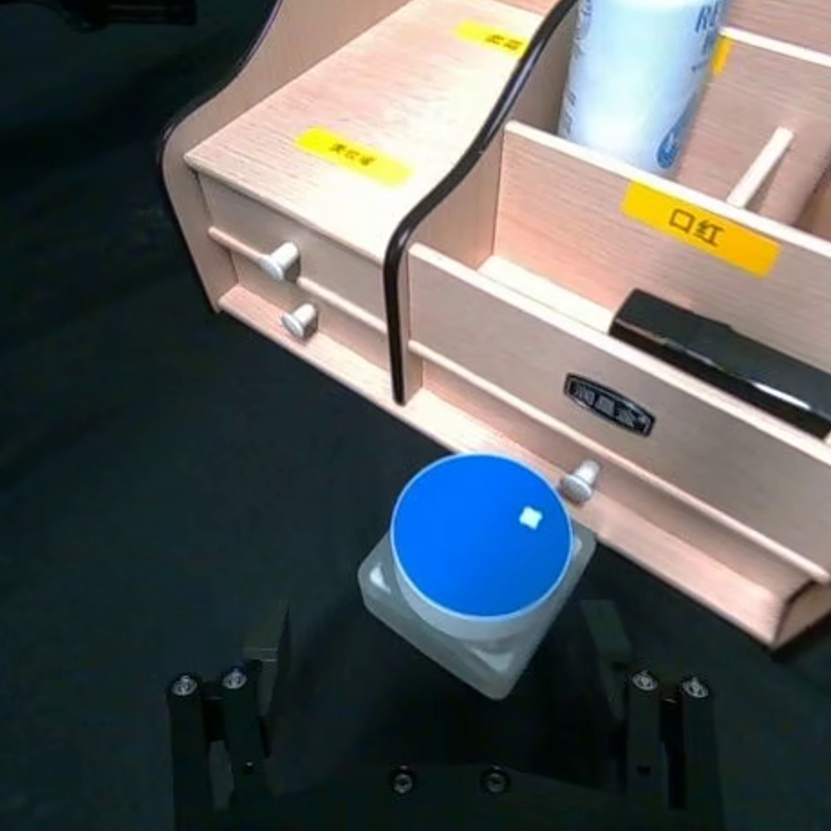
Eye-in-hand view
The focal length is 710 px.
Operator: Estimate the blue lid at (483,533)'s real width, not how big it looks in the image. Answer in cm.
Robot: 5.3 cm.
